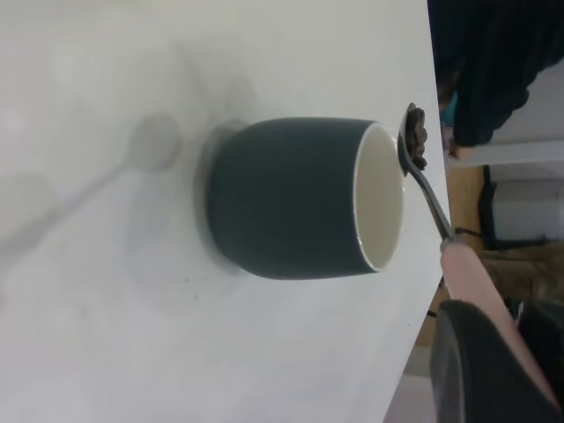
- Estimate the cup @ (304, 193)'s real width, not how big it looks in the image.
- Roughly 11.6 cm.
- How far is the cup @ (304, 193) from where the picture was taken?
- Roughly 26.2 cm from the viewpoint.
